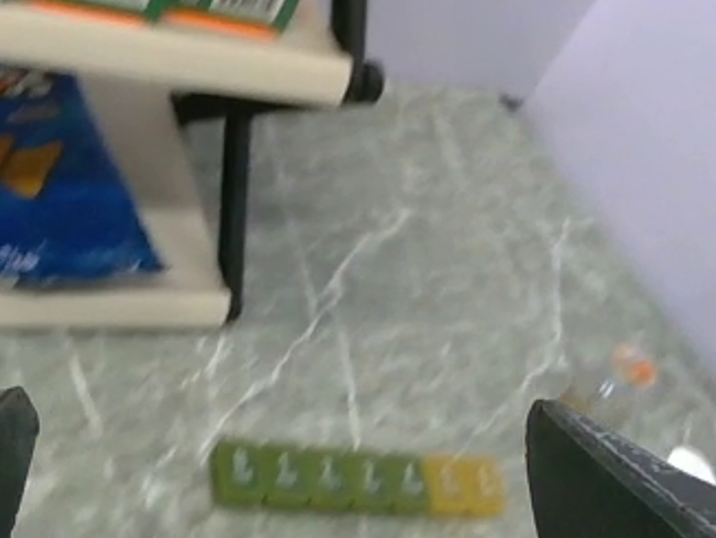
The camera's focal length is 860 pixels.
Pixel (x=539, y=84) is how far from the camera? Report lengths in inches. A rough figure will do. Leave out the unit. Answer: 42
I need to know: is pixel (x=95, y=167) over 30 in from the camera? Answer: no
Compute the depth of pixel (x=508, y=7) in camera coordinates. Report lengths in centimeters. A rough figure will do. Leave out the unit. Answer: 95
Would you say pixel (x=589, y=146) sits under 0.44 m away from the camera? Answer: no
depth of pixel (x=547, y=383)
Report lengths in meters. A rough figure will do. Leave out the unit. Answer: 0.73
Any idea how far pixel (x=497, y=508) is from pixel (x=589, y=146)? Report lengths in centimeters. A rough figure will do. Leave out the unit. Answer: 54
